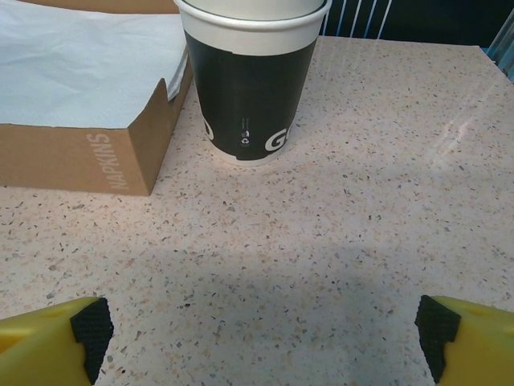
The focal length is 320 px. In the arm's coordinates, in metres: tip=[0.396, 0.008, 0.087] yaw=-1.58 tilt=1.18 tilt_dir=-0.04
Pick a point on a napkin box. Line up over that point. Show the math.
Napkin box: at (118, 161)
Spot straight below the gripper: (252, 373)
Gap right in the picture ~ -0.084 m
Gap up in the picture ~ 0.107 m
Picture right, in the arm's axes = (cos(yaw), sin(yaw)) = (cos(-1.58), sin(-1.58)) = (-0.009, -1.000)
Picture up, in the arm's axes = (-sin(yaw), cos(yaw)) = (1.000, -0.009)
Move = gap right * picture right + gap up * picture up = -0.084 * (-0.009, -1.000) + 0.107 * (1.000, -0.009) = (0.108, 0.083) m
Target = tip + move = (0.396, 0.008) + (0.108, 0.083) = (0.504, 0.091) m
Length of the move = sqrt(0.108**2 + 0.083**2) = 0.136 m
Lined up before the move (within 0.02 m)? 0.136 >= 0.02, so no
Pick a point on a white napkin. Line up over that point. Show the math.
White napkin: at (77, 68)
Spot straight below the gripper: (252, 373)
Gap right in the picture ~ -0.137 m
Gap up in the picture ~ 0.193 m
Picture right, in the arm's axes = (cos(yaw), sin(yaw)) = (cos(-1.58), sin(-1.58)) = (-0.009, -1.000)
Picture up, in the arm's axes = (-sin(yaw), cos(yaw)) = (1.000, -0.009)
Move = gap right * picture right + gap up * picture up = -0.137 * (-0.009, -1.000) + 0.193 * (1.000, -0.009) = (0.194, 0.135) m
Target = tip + move = (0.396, 0.008) + (0.194, 0.135) = (0.590, 0.143) m
Length of the move = sqrt(0.194**2 + 0.135**2) = 0.236 m
Lined up before the move (within 0.02 m)? 0.236 >= 0.02, so no
